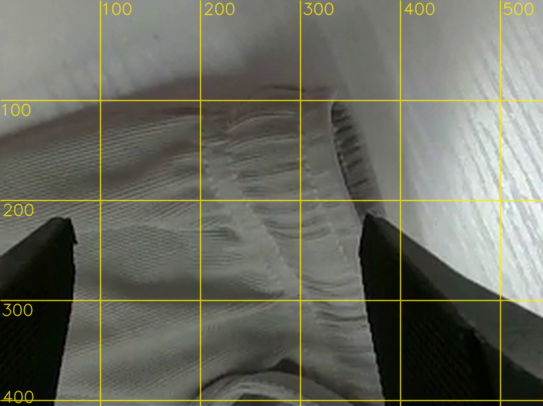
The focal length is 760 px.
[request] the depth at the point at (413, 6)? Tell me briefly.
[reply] 18.8 cm or so.
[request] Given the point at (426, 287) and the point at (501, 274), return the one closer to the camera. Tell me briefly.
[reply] The point at (426, 287).
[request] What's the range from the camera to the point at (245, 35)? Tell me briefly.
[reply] Close to 19.5 cm.
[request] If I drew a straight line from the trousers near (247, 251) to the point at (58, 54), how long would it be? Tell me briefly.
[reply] Roughly 7.5 cm in a straight line.
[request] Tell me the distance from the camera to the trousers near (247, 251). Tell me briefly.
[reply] I'd say 20.2 cm.
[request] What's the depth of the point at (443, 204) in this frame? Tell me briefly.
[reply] Maybe 20.6 cm.
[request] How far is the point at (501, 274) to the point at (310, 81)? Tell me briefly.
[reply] Around 7.4 cm, point to point.
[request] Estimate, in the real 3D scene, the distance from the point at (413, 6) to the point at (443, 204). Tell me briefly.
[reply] I'd say 5.4 cm.
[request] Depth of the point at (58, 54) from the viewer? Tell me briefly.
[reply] I'd estimate 20.3 cm.
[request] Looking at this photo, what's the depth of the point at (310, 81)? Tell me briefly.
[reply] Depth: 19.7 cm.
